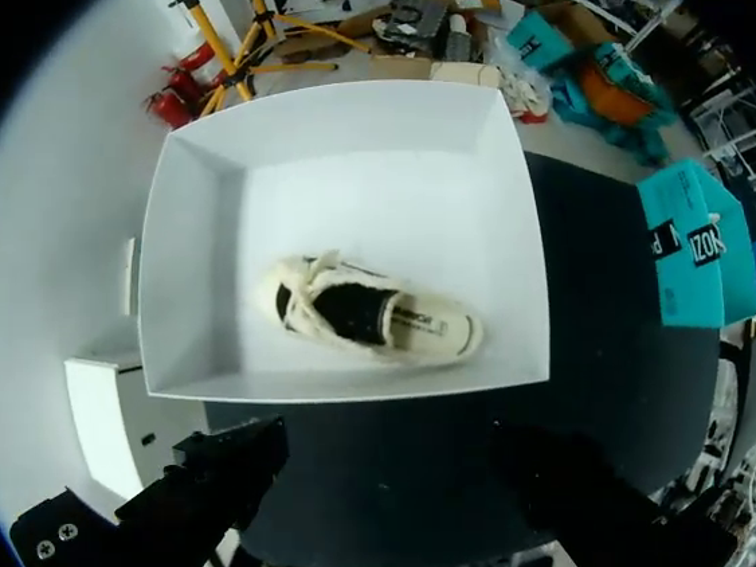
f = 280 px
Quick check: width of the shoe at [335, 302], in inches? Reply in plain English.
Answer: The shoe at [335, 302] has a width of 3.1 in.
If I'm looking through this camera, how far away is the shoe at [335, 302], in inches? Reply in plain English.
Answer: Seen from the camera, the shoe at [335, 302] lies at a depth of 10.8 in.
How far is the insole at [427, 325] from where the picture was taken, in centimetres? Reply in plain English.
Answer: The camera sees the insole at [427, 325] at a depth of 32.1 cm.
